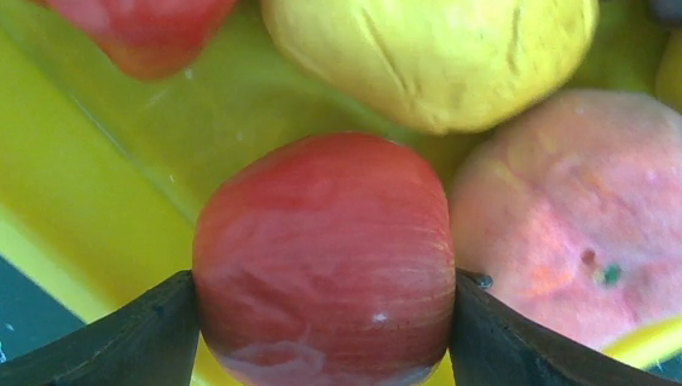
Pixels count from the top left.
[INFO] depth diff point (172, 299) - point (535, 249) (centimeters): -2.4
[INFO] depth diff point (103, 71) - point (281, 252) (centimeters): 5.2
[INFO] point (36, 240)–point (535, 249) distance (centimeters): 12.5
